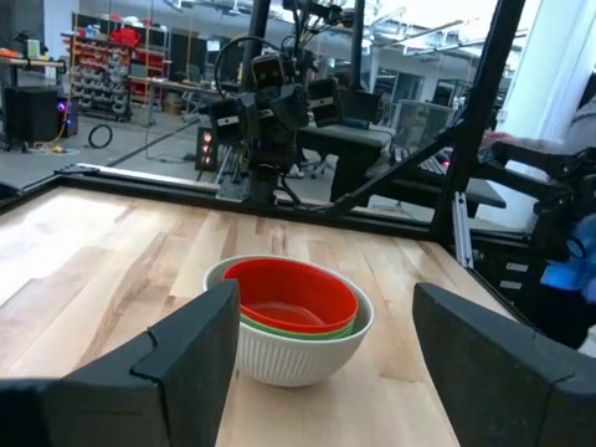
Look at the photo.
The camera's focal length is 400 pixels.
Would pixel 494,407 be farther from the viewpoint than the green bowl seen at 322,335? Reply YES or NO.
NO
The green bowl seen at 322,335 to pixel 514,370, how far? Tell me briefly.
They're about 23.8 centimetres apart.
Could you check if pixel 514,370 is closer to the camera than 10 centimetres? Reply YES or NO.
YES
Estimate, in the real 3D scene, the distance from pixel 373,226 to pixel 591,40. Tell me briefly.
Somewhere around 323.7 centimetres.
